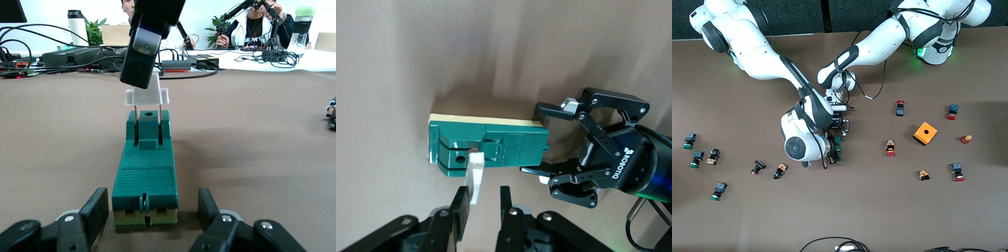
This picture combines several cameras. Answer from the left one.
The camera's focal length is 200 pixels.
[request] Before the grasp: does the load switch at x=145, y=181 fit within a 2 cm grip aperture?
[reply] No.
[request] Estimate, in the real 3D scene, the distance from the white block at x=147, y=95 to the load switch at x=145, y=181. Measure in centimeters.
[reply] 8.8 cm.
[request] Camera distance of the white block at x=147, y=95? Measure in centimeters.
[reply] 19.9 cm.
